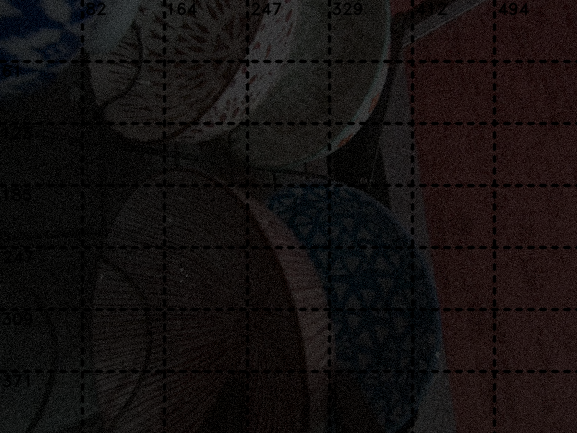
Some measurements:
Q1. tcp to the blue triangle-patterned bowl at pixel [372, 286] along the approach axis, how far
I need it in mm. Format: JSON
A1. {"answer_mm": 61}

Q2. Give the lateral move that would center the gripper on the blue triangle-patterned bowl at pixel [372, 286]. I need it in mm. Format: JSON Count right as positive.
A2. {"right_mm": 44}

